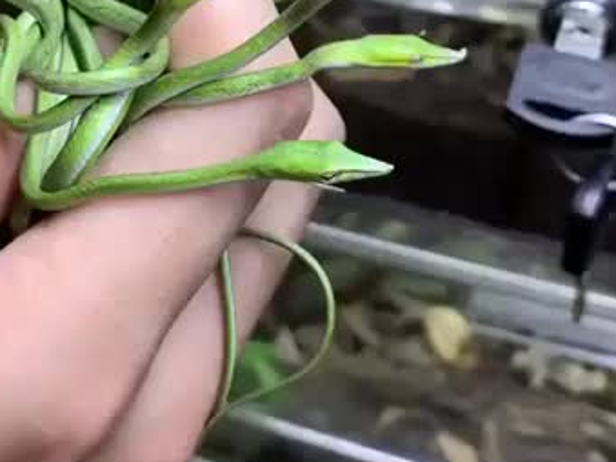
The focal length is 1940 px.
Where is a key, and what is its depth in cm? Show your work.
Location: (587, 228)
Opposite edges: (573, 321), (606, 155)
Apparent size = √((606 - 573)² + (321 - 155)²) = 169 px
Physical size ≈ 4.7 cm
Depth = focal length × physical size / apparent size = 1940 × 4.7 / 169 = 54.0 cm
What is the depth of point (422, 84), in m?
0.629
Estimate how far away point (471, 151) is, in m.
0.627
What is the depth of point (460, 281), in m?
0.597
